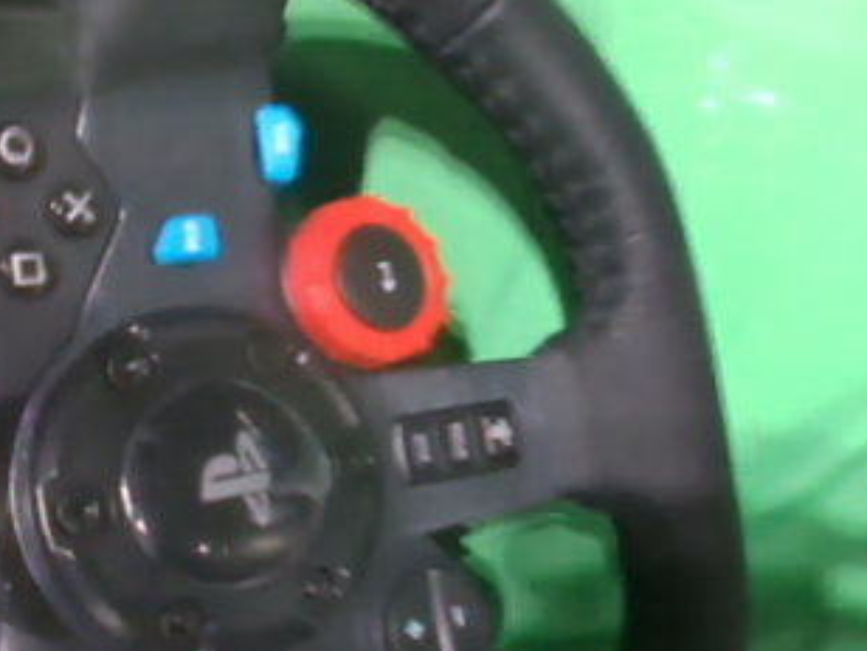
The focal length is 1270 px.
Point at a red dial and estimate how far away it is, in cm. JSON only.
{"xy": [364, 283], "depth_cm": 26.3}
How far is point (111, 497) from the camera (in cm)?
22.7
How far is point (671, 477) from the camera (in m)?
0.31
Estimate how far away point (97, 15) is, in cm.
23.2
